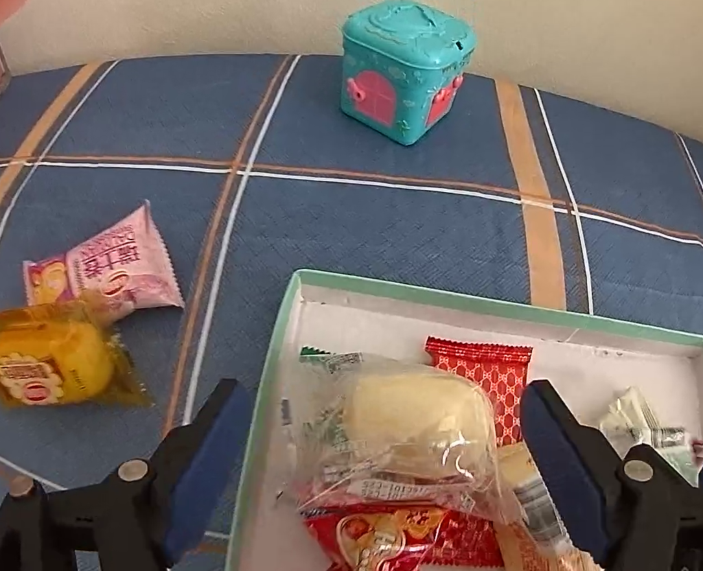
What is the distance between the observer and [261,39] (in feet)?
1.224

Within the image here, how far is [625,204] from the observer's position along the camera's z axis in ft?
0.952

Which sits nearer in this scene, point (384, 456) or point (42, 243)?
point (384, 456)

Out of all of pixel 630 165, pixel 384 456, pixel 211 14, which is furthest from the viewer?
pixel 211 14

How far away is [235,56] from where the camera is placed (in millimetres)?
351

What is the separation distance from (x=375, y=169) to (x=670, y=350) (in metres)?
0.245

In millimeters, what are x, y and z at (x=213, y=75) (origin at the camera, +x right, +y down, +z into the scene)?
(-127, -187, 332)

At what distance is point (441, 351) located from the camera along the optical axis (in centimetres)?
21.4

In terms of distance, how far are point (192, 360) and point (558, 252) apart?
0.782 feet

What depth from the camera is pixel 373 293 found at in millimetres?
221

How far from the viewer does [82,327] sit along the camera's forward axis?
0.562 feet

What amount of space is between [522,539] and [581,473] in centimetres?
11.5

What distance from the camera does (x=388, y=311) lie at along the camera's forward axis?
23.0cm

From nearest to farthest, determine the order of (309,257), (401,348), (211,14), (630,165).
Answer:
(401,348) < (309,257) < (630,165) < (211,14)

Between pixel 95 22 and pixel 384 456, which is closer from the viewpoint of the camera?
pixel 384 456

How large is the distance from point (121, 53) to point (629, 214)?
0.542 meters

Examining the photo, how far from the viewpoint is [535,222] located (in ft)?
0.882

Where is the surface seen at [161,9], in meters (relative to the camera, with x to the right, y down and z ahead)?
(-0.204, -0.284, 0.338)

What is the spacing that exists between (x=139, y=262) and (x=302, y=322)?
97mm

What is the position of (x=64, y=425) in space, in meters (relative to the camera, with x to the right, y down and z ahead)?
(-0.167, 0.081, 0.193)

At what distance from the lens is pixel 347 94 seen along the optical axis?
296 millimetres

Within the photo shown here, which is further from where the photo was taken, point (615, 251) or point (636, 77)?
point (636, 77)

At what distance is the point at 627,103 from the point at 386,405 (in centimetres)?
44.8
